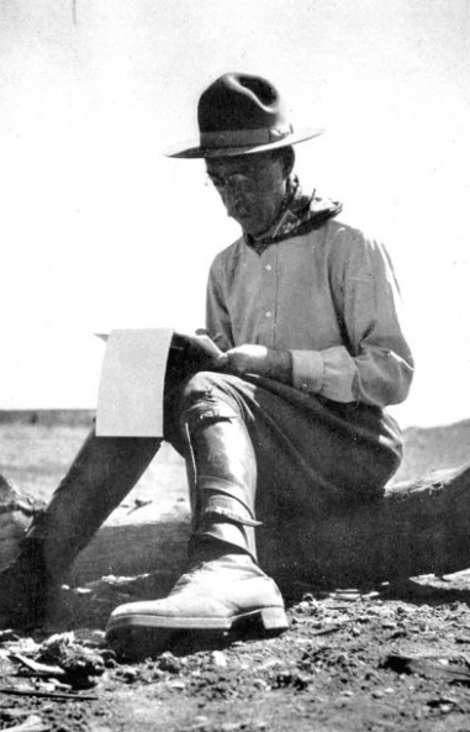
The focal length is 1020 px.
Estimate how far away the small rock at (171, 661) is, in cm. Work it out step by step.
Endpoints: (157, 664), (183, 664)
True size ≈ 7.2 cm
Apparent size = 183 - 157 = 26 px
Distance = focal length · true size / apparent size = 1020 · 7.2 / 26 = 282.5 cm
